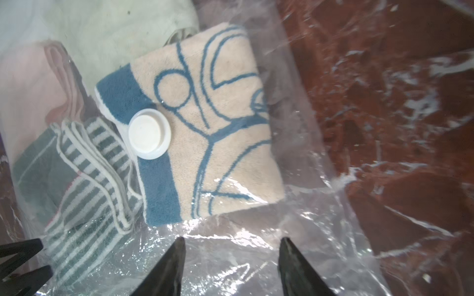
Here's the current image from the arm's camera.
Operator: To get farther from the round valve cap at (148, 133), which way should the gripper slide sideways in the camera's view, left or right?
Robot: right
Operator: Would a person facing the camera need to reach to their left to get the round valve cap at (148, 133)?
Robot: no
